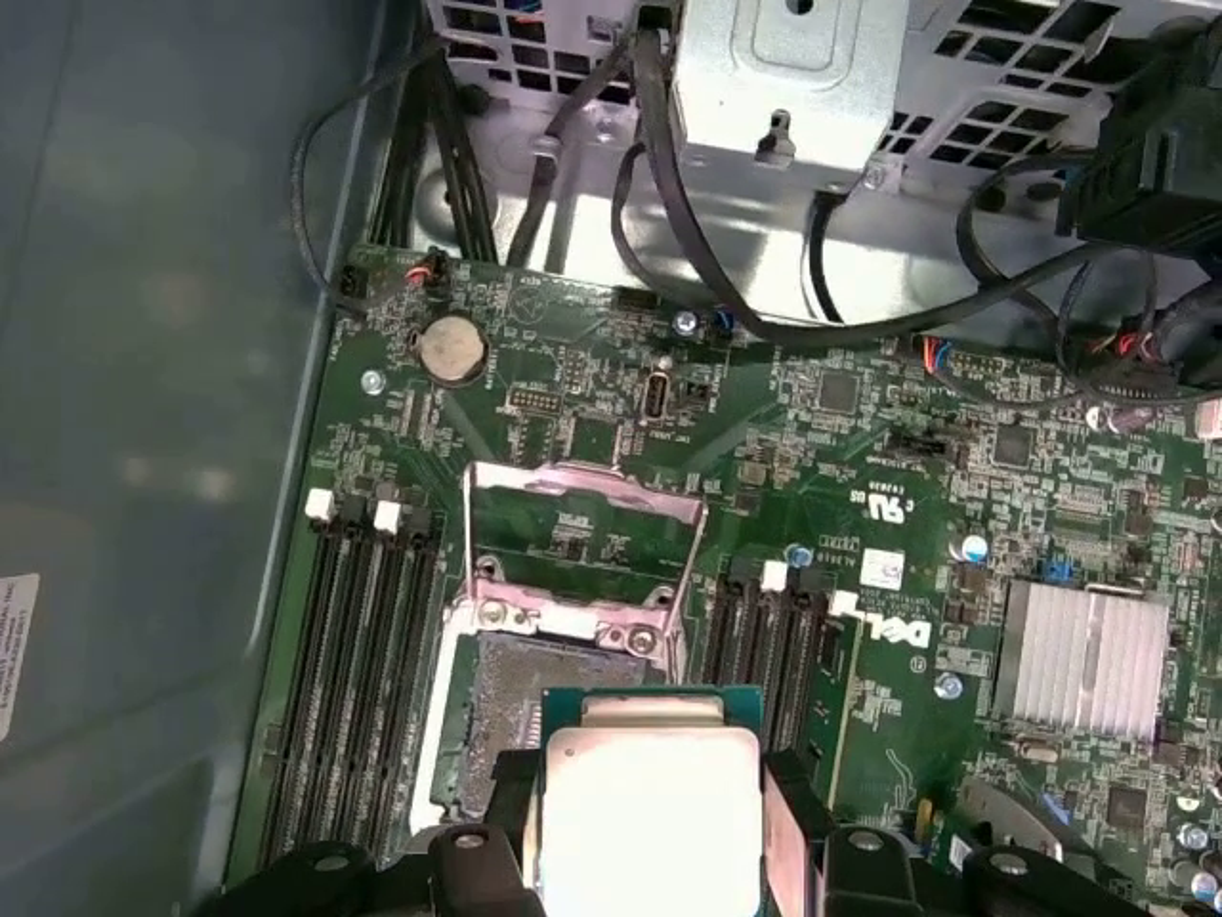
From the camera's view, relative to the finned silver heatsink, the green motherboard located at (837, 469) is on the left.
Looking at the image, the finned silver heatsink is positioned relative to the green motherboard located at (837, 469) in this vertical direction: down.
